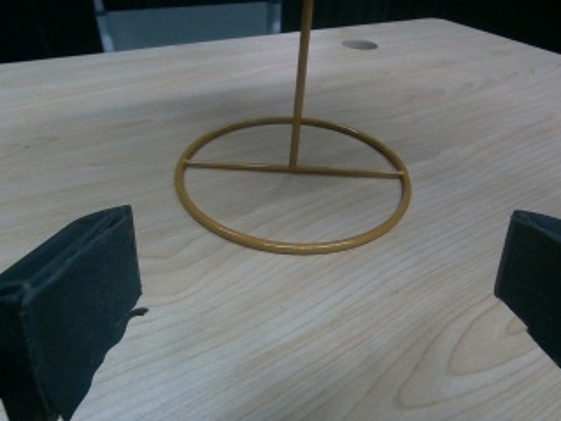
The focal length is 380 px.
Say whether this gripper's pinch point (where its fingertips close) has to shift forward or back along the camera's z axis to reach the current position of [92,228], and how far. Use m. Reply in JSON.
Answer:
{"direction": "back", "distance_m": 0.038}

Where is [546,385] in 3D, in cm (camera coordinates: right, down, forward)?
(10.9, 7.1, 15.4)

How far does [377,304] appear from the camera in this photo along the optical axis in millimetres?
182

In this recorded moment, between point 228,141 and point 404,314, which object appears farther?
point 228,141

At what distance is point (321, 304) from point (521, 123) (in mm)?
292

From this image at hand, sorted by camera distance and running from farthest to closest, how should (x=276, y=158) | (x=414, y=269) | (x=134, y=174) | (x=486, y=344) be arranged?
(x=276, y=158)
(x=134, y=174)
(x=414, y=269)
(x=486, y=344)

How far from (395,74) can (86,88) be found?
0.330m

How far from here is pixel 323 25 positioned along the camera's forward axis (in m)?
2.425

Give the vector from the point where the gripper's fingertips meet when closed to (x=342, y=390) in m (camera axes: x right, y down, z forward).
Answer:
(0.014, 0.063, 0.036)

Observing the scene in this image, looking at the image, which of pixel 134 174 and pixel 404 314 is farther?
pixel 134 174

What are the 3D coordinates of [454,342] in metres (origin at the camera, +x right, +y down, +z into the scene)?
(0.077, 0.059, 0.167)

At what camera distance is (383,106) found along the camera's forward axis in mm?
365

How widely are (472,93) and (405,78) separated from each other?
0.073 metres

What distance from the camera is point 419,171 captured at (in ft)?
0.909

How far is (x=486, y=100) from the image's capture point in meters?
0.390

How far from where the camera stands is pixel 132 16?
59.74 inches

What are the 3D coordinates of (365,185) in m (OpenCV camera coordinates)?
(0.058, -0.017, 0.259)

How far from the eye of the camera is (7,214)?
221mm

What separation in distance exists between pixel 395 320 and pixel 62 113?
0.312 metres

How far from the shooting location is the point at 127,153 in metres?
0.279

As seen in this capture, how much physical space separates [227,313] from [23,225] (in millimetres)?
133

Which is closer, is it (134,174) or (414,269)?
(414,269)

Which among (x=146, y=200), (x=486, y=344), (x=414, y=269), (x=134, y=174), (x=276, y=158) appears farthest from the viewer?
(x=276, y=158)

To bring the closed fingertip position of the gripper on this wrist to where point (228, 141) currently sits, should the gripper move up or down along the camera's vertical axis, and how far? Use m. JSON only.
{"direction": "up", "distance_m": 0.062}

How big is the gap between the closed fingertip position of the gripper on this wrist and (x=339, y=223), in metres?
0.116

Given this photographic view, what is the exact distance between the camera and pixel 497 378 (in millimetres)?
155

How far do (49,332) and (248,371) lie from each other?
10.6 centimetres
